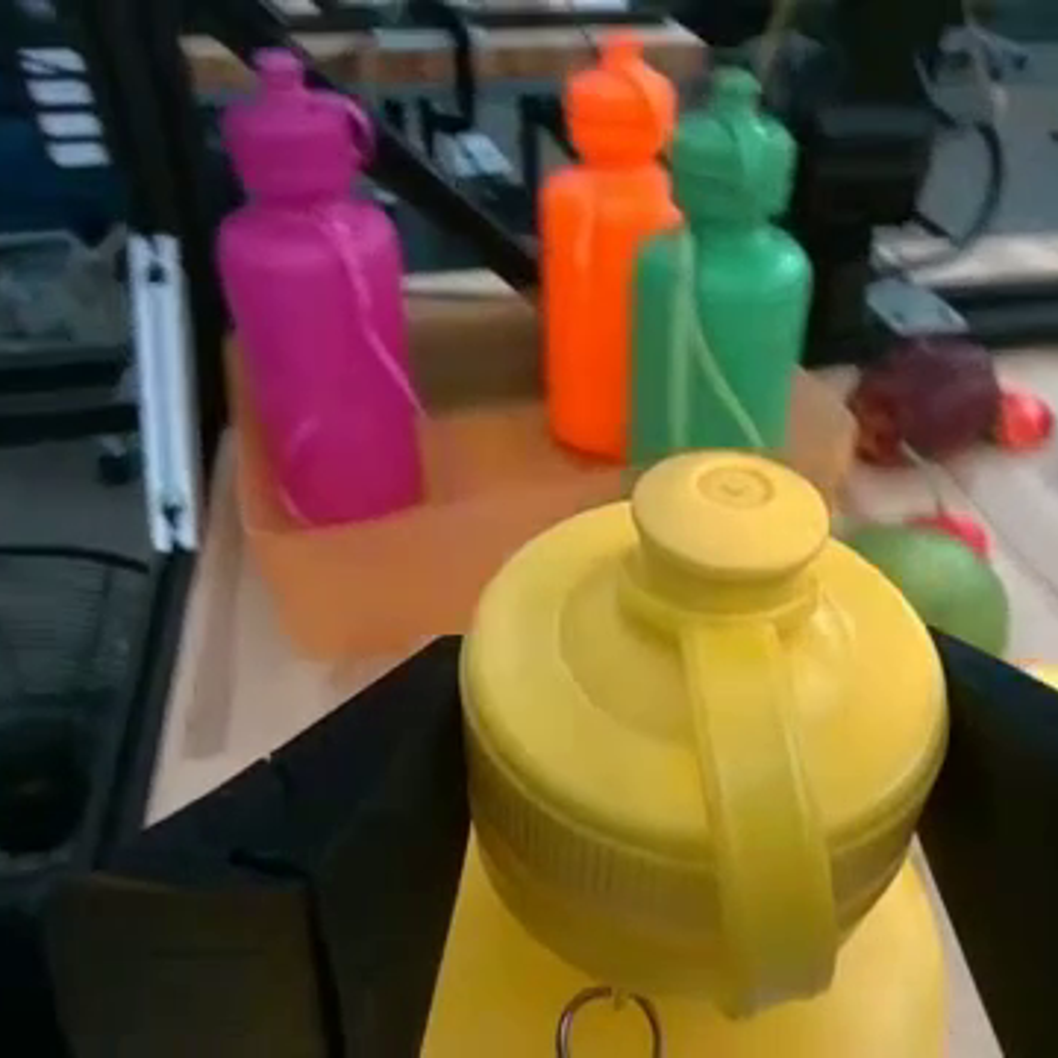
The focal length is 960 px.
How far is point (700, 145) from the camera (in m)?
0.346
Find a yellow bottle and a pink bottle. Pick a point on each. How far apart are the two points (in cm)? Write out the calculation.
Yellow bottle: pixel (709, 689), depth ≈ 8.0 cm
Pink bottle: pixel (310, 260), depth ≈ 36.9 cm
Offset across the image ≈ 17.1 cm
Depth offset = 36.9 - 8.0 = 28.9 cm
Distance = sqrt(offset across the image^2 + depth offset^2) = sqrt(17.1^2 + 28.9^2) = 33.6 cm
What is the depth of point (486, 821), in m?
0.092
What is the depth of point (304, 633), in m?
0.370
